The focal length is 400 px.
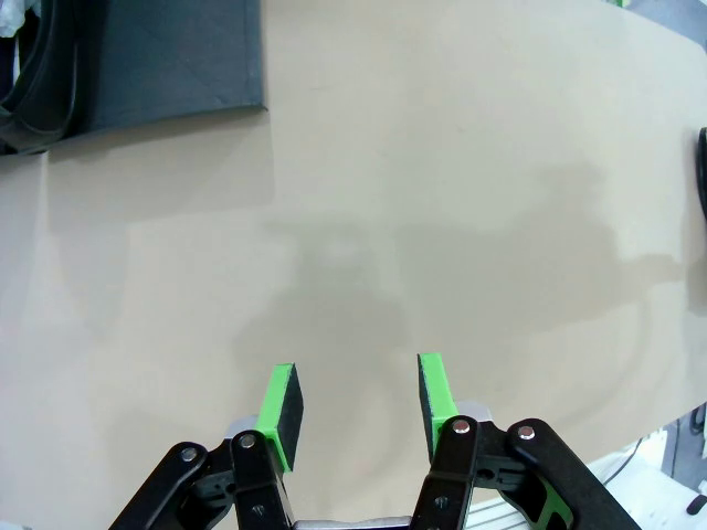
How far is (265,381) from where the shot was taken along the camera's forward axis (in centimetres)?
33.0

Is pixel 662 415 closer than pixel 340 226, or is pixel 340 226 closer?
pixel 340 226

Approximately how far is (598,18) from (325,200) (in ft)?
1.454

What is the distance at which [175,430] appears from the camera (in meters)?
0.317

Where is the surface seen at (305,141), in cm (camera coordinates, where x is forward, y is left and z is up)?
(33.0, 4.2, 11.1)

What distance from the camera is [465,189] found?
1.161 ft

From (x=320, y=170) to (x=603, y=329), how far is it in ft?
1.134

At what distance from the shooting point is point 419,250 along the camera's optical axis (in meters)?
0.348

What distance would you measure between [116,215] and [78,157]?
73 mm

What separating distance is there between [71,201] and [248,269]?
0.182 m

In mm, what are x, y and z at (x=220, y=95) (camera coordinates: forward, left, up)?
(257, 96, 125)

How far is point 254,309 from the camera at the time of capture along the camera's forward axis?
1.072 feet

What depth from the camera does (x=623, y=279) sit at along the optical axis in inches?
15.31

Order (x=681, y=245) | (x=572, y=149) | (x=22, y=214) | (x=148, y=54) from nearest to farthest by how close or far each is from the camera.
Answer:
1. (x=148, y=54)
2. (x=22, y=214)
3. (x=572, y=149)
4. (x=681, y=245)

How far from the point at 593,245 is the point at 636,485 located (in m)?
0.451

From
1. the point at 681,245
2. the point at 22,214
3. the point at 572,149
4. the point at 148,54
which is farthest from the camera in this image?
the point at 681,245

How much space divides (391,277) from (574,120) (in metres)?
0.273

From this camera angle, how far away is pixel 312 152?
331 millimetres

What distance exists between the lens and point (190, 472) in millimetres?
87

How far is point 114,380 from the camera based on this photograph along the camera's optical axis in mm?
307

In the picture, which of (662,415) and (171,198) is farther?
(662,415)

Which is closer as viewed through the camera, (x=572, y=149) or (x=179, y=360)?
(x=179, y=360)

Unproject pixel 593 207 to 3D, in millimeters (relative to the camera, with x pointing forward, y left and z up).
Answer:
(379, -259, 70)
